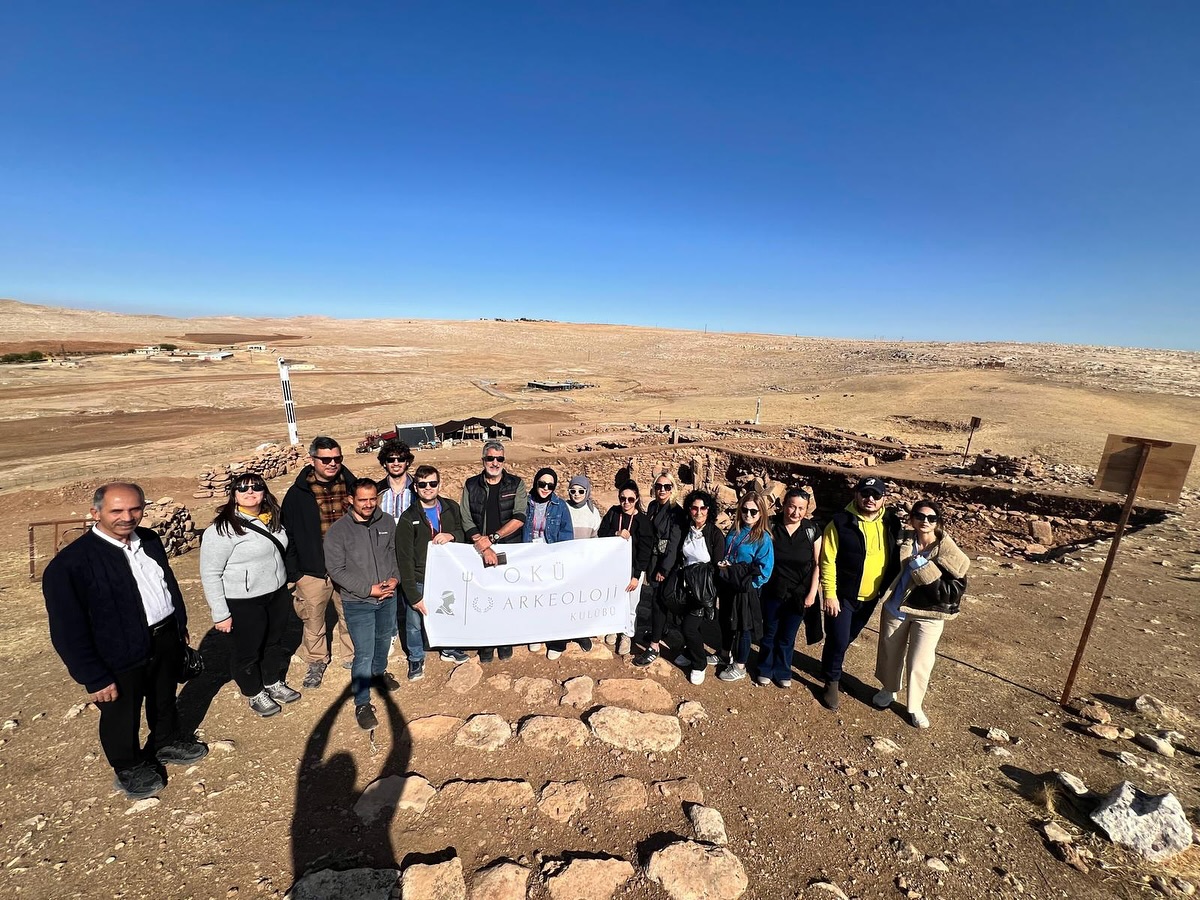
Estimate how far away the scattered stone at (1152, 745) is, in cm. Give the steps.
Edge pixels: (1134, 736), (1175, 751)
Physical size ≈ 38.7 cm
Size in the image = √((1175 − 1134)² + (751 − 736)²) = 44 px
Focal length ≈ 490 px
Distance = focal length × physical size / size in the image = 490 × 38.7 / 44 = 431.0 cm
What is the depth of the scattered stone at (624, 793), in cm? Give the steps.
Edge pixels: (601, 795), (648, 795)
Physical size ≈ 37.9 cm
Size in the image = 648 − 601 = 47 px
Distance = focal length × physical size / size in the image = 490 × 37.9 / 47 = 395.1 cm
